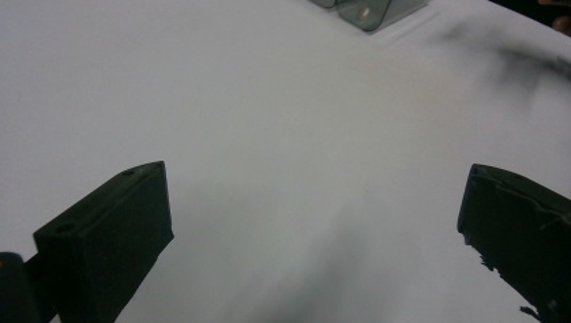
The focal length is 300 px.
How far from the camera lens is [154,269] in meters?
0.139

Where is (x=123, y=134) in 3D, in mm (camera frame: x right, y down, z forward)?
(-103, -17, 187)

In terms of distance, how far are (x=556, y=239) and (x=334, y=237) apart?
11.4 centimetres

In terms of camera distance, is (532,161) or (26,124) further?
(532,161)

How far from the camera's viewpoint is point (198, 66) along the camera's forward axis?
24.5 cm

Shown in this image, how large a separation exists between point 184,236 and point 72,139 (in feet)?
0.312

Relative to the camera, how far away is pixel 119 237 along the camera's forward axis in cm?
6.8

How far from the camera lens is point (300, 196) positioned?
0.181m

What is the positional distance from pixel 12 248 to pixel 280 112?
0.170 metres

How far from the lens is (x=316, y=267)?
6.11 inches

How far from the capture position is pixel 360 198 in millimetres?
190

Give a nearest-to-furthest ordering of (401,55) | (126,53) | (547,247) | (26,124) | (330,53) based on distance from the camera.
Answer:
(547,247), (26,124), (126,53), (330,53), (401,55)

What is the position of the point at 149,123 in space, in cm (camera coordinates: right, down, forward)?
(-9.0, -2.5, 19.6)

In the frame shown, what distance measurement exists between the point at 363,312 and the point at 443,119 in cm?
19.2

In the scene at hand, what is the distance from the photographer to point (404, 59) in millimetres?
319

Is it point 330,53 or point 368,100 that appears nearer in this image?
point 368,100

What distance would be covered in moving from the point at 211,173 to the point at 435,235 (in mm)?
143

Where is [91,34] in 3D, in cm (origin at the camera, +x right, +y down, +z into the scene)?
(-16.1, -10.5, 24.5)

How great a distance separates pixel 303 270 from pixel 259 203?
4.5cm

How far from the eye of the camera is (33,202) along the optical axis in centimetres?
14.9

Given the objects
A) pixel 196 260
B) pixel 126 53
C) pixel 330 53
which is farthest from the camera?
pixel 330 53

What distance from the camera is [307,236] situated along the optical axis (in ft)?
0.543
